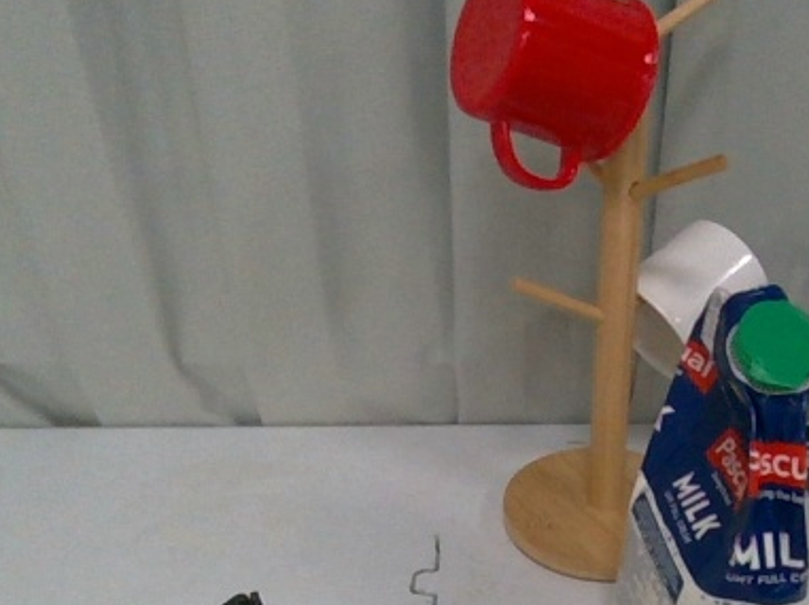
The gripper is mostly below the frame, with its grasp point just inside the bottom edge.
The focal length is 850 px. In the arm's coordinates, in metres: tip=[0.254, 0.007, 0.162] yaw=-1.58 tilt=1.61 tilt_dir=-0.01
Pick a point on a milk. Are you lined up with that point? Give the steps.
Milk: at (727, 540)
Going straight down, the gripper lands: below the picture
Gap right in the picture: about 0.067 m
Gap up in the picture: about 0.172 m
Picture right, in the arm's axes = (cos(yaw), sin(yaw)) = (cos(-1.58), sin(-1.58)) = (-0.009, -1.000)
Picture up, in the arm's axes = (-sin(yaw), cos(yaw)) = (1.000, -0.009)
Move = gap right * picture right + gap up * picture up = 0.067 * (-0.009, -1.000) + 0.172 * (1.000, -0.009) = (0.171, -0.069) m
New position = tip + move = (0.254, 0.007) + (0.171, -0.069) = (0.425, -0.062) m
Length of the move = sqrt(0.171^2 + (-0.069)^2) = 0.184 m
Lined up (within 0.02 m)? 0.184 >= 0.02, so no
